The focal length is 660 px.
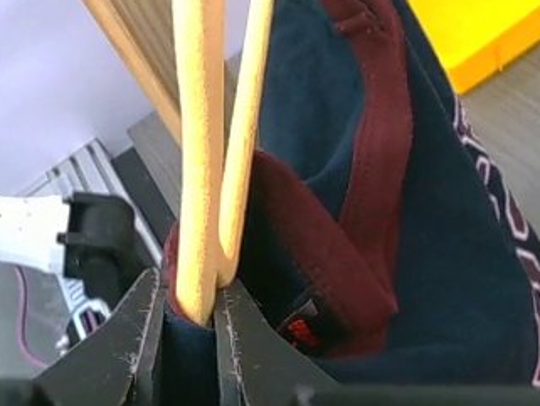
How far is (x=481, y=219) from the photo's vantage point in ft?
0.701

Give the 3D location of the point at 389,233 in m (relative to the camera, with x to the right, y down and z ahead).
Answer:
(0.034, 0.009, 0.195)

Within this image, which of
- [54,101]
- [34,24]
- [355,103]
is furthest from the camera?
[54,101]

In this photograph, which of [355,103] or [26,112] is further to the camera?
[26,112]

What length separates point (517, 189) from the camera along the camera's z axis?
25.35 inches

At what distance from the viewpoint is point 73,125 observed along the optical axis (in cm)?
91.2

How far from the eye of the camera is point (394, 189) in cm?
19.3

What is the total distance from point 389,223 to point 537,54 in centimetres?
62.0

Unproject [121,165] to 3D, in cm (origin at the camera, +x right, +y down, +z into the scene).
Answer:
(-20.6, -5.1, 90.1)

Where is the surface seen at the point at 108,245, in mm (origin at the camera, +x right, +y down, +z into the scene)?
(-152, 40, 610)

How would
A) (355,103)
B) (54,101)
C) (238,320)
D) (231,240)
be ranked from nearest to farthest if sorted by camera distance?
(238,320) < (231,240) < (355,103) < (54,101)

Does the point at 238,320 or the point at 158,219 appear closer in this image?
the point at 238,320

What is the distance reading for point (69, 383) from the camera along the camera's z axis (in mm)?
80

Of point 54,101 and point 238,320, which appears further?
point 54,101

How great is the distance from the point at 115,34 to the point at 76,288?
1.781 ft

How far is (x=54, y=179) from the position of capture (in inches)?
36.41

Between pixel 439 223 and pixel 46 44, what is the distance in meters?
0.736

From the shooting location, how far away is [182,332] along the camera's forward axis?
0.118 meters

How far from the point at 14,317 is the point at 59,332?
0.278 ft

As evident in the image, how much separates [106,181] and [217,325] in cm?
80.5

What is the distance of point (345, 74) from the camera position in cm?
20.0

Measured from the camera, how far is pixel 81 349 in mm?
93
